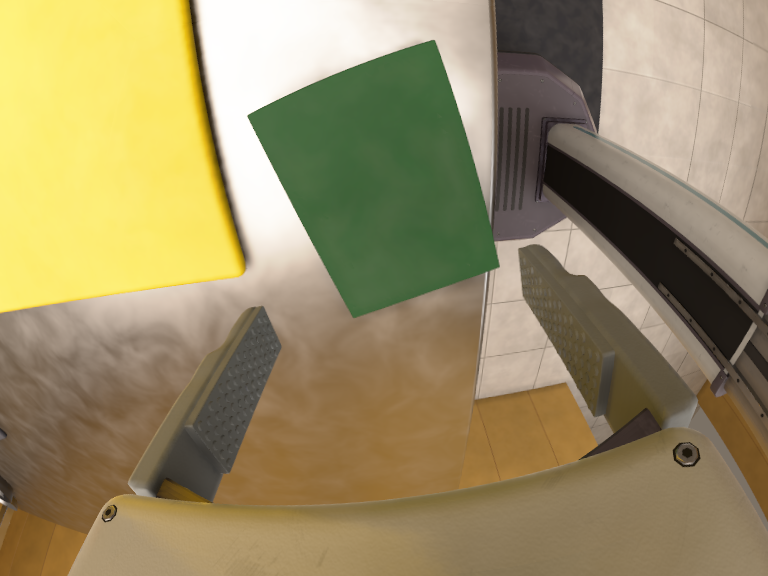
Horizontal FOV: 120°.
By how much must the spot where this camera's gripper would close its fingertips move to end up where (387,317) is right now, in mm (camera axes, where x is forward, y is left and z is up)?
(129, 0, -17)

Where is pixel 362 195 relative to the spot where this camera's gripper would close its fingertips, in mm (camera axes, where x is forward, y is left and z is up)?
(45, 15, 55)

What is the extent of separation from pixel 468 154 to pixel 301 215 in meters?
0.096

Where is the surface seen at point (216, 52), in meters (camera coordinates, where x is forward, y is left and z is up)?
(0.162, 0.094, 0.132)

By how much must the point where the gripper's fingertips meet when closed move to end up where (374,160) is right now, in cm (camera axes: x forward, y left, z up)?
(3.5, 0.8, 7.1)

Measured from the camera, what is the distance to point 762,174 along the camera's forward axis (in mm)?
1101

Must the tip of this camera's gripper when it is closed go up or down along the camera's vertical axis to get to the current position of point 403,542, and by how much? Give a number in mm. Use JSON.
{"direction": "down", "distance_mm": 25}

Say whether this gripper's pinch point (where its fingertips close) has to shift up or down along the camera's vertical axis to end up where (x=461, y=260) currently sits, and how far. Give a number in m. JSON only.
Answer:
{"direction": "up", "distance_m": 0.022}

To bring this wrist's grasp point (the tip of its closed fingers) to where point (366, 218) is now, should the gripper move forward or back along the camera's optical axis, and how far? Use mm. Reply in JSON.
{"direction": "forward", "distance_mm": 53}

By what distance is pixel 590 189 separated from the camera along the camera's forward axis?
0.639m

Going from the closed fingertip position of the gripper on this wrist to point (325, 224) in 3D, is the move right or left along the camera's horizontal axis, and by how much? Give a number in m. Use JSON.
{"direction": "left", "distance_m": 0.035}

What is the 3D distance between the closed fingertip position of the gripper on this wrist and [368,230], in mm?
69

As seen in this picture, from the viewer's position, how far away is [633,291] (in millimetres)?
1438

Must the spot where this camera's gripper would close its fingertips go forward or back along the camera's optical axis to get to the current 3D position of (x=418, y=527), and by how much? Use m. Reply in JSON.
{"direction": "back", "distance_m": 0.107}

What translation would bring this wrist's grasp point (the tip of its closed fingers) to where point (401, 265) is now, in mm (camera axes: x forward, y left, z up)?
(72, -7, 19)

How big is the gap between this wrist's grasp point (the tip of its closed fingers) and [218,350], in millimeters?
69

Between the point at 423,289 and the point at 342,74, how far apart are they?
13.4 centimetres

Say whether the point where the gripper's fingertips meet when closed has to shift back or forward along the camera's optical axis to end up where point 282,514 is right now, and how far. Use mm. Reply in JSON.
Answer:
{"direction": "back", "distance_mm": 101}

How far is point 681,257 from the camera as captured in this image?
412 millimetres

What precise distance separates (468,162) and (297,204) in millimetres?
94
